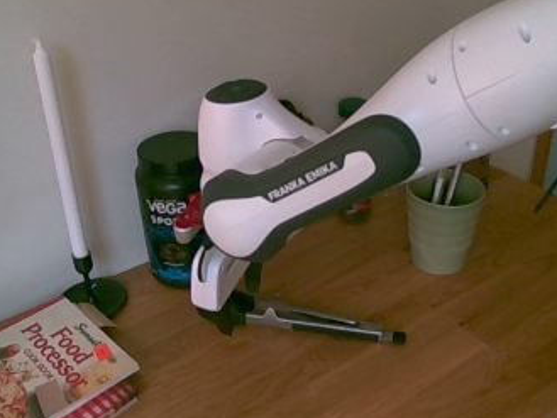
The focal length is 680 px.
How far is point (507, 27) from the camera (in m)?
0.49
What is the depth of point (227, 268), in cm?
81.8
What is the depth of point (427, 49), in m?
0.56
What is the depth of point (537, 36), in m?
0.48
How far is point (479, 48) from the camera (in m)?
0.51
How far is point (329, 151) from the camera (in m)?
0.57
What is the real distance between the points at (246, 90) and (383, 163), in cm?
23.6
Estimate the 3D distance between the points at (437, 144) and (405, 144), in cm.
2.7
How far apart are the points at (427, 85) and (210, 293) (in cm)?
38.6
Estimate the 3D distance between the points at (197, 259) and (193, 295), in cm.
5.0
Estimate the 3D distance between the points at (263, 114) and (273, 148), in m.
0.04
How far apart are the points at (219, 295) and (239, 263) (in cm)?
5.7
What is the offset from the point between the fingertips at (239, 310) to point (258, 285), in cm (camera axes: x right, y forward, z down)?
2.5, 1.7, -3.4
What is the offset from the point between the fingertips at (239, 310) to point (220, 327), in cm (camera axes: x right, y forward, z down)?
-2.2, -4.4, 1.5
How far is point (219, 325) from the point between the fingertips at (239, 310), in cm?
5.3
